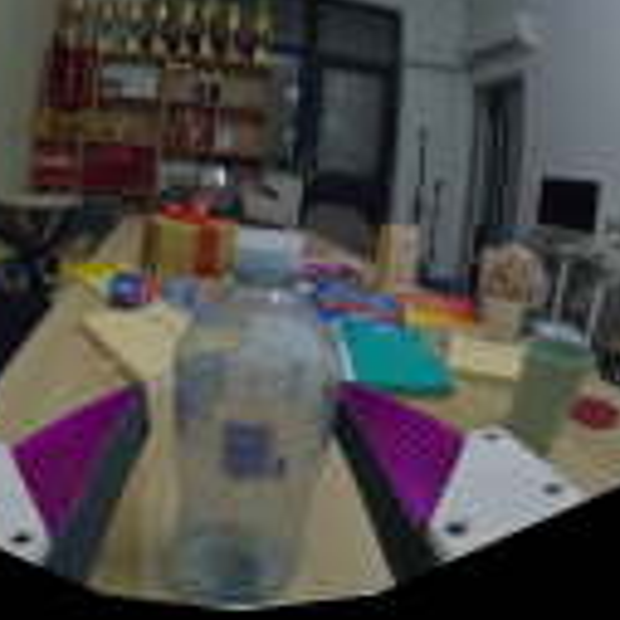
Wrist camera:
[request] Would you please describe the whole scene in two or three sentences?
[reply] A clear bottle with a pale cap stands between two purple and black gripper fingers over a light wooden table. The table also holds a gold gift box with a red ribbon, a green cup, pink flowers in a pale pot, and various packets and flat items. Behind it is a room with a shelf unit topped with trophies, dark-framed glass doors, a monitor on a desk and an air conditioner on the wall.
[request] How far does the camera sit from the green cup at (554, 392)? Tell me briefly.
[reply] 36.8 cm, roughly.
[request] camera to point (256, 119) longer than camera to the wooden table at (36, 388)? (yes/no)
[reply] yes
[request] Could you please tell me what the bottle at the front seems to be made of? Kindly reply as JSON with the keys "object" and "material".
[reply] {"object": "bottle", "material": "clear plastic"}
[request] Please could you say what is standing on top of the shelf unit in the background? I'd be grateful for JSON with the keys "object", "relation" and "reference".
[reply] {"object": "row of gold trophies", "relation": "on top of", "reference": "shelf unit"}
